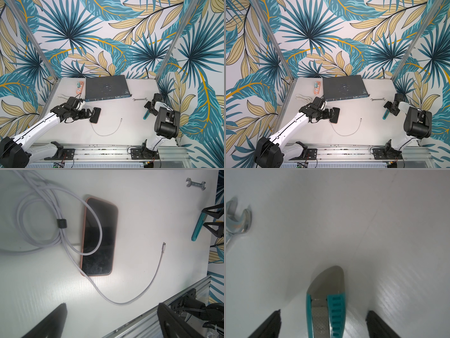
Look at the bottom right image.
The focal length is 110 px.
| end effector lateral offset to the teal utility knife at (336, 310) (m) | right: 0.01 |
